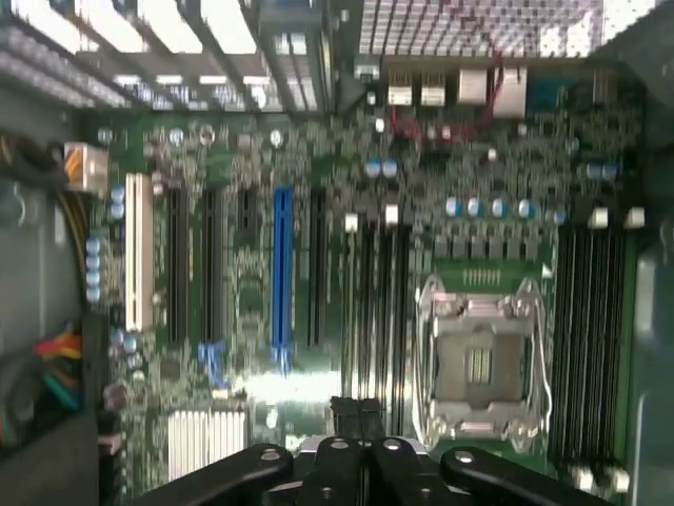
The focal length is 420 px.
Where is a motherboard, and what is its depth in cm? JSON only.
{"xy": [291, 264], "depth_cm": 24.2}
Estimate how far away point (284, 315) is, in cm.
23.9
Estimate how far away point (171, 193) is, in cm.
23.6
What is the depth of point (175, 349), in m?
0.246
